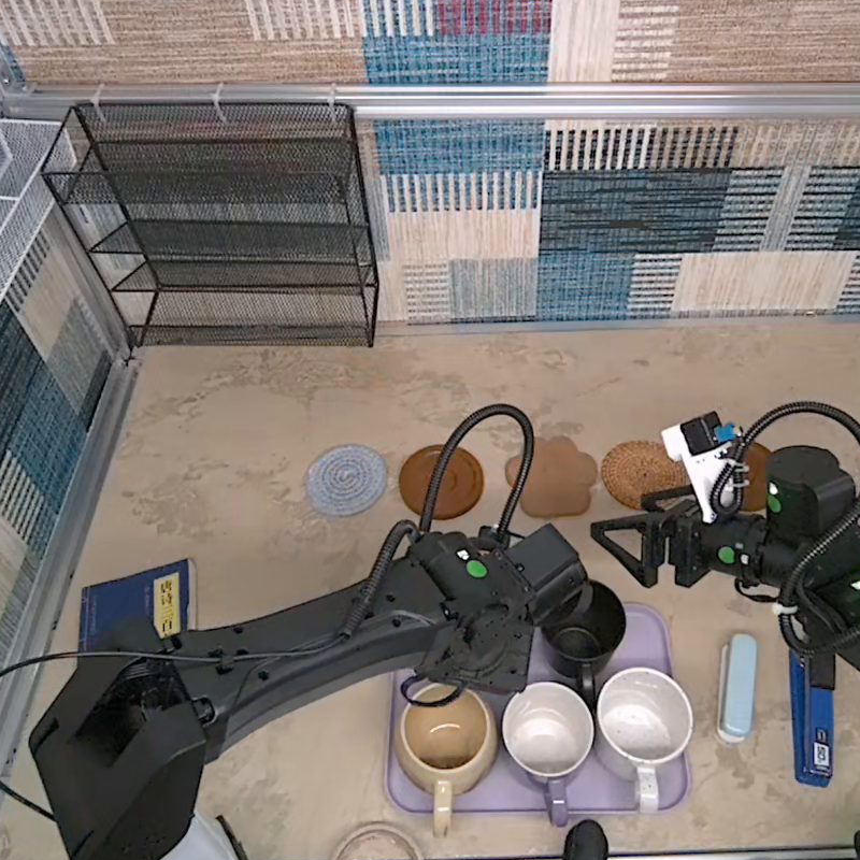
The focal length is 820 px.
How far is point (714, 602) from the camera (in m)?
0.947
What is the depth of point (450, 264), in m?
1.183
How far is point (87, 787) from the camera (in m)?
0.445
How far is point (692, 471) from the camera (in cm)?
72.8
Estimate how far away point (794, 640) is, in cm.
62.7
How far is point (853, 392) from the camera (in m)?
1.147
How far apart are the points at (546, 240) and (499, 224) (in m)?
0.073
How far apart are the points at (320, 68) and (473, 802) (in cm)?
80.8
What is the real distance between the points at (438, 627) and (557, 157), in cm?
70.5
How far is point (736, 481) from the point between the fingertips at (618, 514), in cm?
13.2
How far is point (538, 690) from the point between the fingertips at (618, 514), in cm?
19.0
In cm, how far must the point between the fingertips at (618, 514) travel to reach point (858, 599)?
25.0
